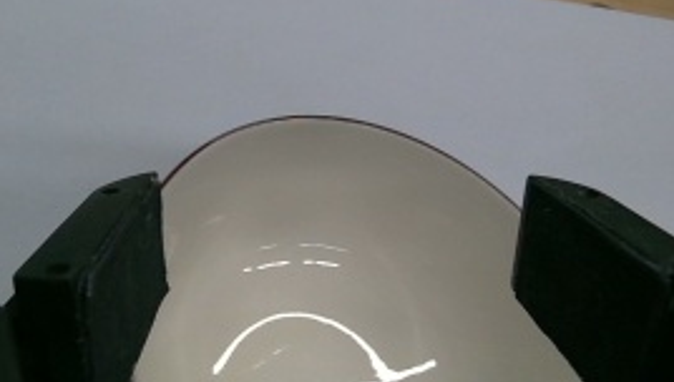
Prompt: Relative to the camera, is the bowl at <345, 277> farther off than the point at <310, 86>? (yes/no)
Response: No.

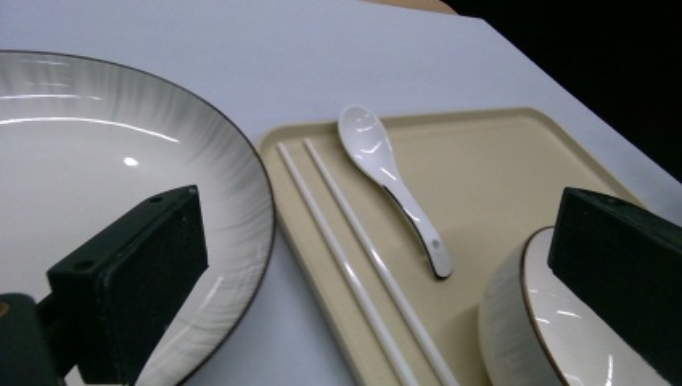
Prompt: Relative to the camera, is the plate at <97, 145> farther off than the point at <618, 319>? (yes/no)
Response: Yes.

